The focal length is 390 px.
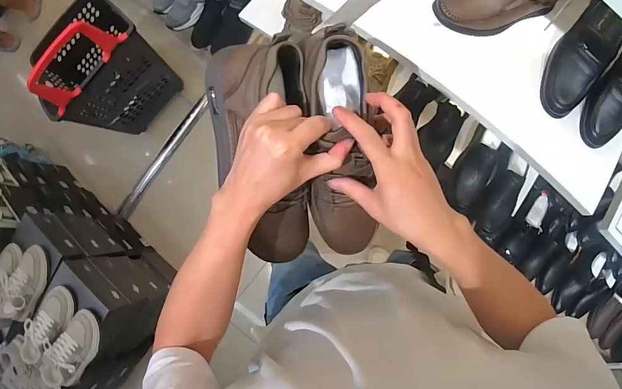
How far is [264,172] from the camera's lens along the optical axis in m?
0.356

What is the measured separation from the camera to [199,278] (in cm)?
39.0

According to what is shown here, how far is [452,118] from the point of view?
0.919 m

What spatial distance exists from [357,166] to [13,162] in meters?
1.395

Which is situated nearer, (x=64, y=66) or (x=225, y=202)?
(x=225, y=202)

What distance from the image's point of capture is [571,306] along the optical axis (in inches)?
39.50

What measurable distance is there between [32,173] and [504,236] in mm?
1645

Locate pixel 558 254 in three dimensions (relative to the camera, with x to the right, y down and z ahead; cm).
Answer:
(76.0, 19.3, 100.4)

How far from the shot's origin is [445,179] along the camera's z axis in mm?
924

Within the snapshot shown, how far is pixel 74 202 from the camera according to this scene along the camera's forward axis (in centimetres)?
127.9

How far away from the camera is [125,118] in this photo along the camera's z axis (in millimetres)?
1288

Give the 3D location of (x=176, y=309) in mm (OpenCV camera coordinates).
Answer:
(-146, 128, 395)

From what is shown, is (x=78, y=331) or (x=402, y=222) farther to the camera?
(x=78, y=331)

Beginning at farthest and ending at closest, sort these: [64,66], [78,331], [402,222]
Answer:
[64,66]
[78,331]
[402,222]

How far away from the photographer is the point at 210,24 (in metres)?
1.128

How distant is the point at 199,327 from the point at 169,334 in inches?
1.62

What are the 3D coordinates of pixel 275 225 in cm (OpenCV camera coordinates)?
(-4.1, 3.7, 45.8)

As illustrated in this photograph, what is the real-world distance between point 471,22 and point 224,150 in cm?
45.1

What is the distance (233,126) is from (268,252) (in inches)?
6.24

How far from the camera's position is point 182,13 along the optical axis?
1.166 m

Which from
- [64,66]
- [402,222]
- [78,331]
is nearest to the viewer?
[402,222]

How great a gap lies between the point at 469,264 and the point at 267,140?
233 millimetres
